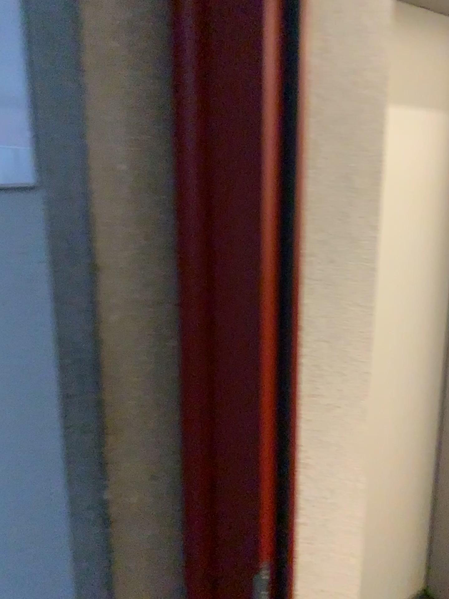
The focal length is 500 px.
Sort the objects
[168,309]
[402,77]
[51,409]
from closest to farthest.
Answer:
[168,309], [51,409], [402,77]

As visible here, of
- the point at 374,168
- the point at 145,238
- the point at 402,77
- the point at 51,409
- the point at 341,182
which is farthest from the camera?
the point at 402,77

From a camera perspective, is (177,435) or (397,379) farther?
(397,379)

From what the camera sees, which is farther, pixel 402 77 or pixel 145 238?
pixel 402 77

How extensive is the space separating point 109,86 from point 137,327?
22 cm

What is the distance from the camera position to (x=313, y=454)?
0.71 metres

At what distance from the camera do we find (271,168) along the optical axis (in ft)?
1.58

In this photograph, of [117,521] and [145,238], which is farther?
[117,521]

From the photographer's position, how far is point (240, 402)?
526mm

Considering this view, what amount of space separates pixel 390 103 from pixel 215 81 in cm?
107

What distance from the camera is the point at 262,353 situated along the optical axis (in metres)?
0.52

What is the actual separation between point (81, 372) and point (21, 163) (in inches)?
9.0

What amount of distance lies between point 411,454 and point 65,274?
161cm

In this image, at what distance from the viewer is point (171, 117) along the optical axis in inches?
18.1

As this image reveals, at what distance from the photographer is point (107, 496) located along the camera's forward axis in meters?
0.52

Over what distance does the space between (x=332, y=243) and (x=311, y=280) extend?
3.2 inches

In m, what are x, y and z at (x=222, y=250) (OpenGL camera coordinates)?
(0.00, 0.04, -0.49)

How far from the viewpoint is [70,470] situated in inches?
20.0

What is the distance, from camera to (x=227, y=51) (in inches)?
18.3

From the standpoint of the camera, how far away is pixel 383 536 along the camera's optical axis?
5.41 feet

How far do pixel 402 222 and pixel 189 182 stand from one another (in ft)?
3.97

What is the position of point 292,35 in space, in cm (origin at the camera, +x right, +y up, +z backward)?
(7, 25, -48)

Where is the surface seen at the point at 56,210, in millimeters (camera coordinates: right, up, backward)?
(-155, 76, -460)
